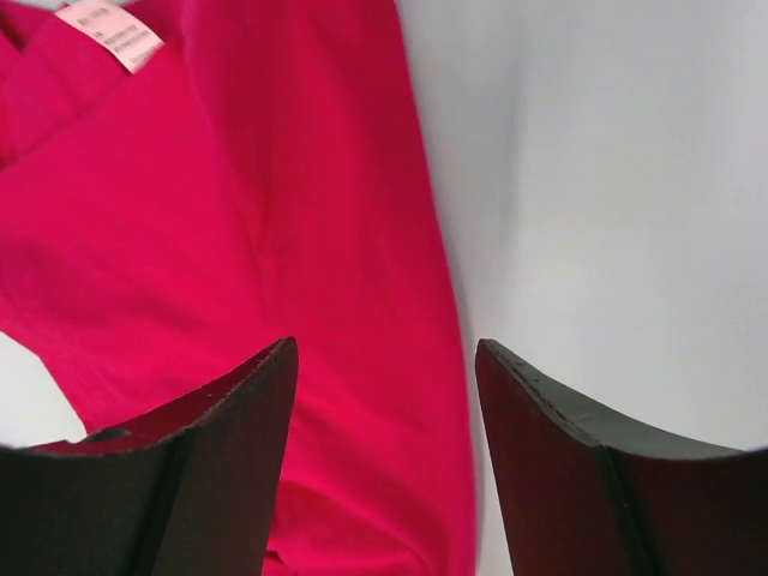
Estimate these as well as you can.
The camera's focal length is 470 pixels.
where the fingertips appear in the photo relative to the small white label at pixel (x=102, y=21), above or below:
below
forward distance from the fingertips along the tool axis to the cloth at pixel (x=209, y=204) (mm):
86
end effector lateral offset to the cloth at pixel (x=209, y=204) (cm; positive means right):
-8
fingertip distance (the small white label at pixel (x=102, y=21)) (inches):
7
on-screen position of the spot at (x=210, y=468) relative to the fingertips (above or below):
below
